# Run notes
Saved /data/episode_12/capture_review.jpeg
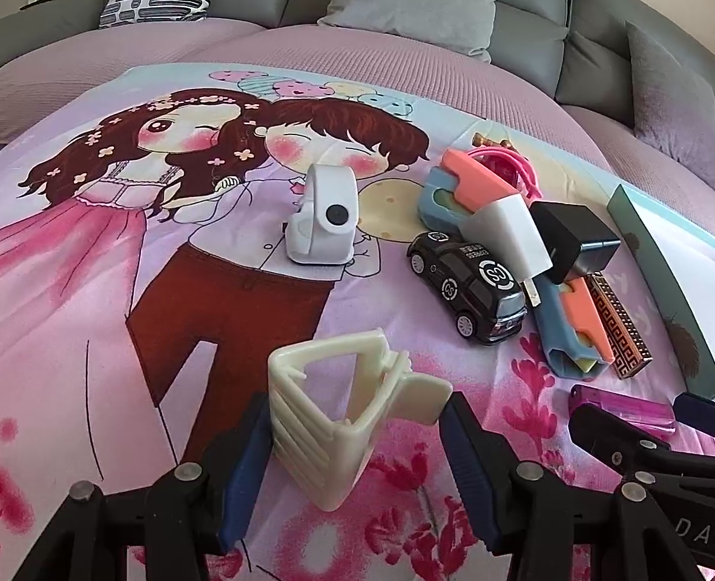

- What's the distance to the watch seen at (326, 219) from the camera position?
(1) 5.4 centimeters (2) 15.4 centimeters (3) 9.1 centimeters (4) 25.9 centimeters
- (2)
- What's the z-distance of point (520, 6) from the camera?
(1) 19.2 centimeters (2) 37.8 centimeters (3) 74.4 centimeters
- (3)
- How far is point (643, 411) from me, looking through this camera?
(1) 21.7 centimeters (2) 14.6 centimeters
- (2)
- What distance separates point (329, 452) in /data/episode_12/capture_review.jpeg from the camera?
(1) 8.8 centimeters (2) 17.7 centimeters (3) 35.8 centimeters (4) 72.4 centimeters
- (1)
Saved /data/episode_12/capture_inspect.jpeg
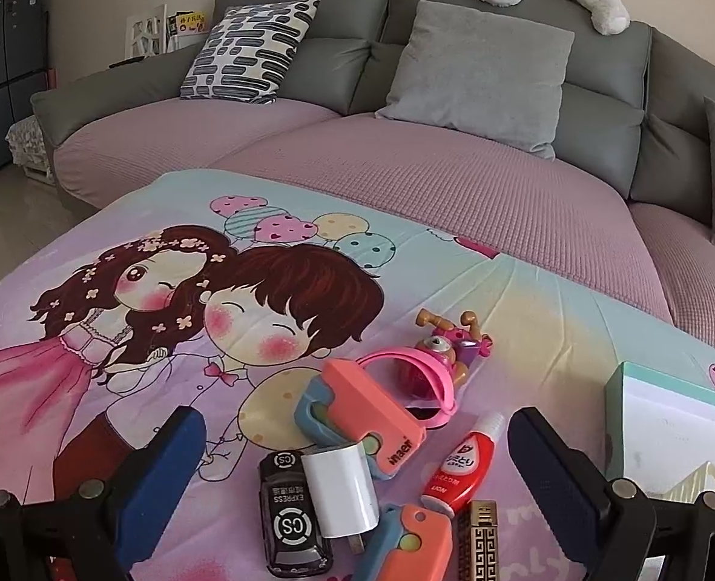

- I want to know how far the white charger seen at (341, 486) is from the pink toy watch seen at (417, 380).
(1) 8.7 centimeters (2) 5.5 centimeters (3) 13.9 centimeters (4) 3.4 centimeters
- (1)
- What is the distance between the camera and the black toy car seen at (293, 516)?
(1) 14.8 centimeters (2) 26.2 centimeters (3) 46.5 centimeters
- (1)
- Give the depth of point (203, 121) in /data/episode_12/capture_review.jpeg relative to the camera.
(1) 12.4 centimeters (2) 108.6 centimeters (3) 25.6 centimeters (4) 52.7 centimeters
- (3)
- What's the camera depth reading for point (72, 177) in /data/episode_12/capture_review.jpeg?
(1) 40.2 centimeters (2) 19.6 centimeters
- (2)
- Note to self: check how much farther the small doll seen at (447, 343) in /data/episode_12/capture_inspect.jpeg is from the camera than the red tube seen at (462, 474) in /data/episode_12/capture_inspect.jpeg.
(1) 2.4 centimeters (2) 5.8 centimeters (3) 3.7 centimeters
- (2)
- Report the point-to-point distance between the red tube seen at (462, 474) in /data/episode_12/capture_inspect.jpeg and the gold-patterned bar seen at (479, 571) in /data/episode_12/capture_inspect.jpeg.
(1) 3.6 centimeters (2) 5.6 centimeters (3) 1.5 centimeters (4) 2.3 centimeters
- (2)
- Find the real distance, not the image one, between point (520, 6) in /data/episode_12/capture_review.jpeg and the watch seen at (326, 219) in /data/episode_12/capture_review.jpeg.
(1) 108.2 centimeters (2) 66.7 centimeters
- (1)
